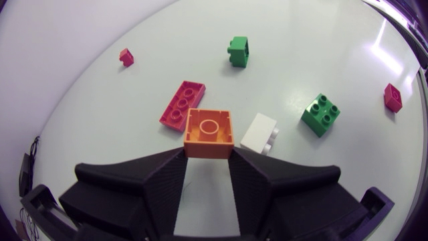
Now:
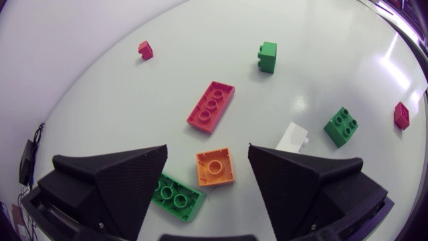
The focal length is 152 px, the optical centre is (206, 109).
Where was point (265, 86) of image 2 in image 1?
[237, 80]
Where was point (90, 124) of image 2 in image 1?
[79, 132]
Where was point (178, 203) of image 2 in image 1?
hidden
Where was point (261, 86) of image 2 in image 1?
[233, 80]
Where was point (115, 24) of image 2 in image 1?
[99, 34]
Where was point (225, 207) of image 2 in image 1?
[198, 203]
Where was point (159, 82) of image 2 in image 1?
[138, 87]
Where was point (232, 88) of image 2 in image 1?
[202, 85]
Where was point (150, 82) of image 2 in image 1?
[130, 87]
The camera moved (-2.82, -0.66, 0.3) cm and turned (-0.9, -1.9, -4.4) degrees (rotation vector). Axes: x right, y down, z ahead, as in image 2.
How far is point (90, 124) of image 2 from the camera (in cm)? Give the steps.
Same point in image 1: (79, 132)
Lens distortion: too large to triangulate
Depth ~ 24.3 cm
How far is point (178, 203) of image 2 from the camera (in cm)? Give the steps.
Same point in image 1: hidden, so can't triangulate
Depth ~ 12.1 cm
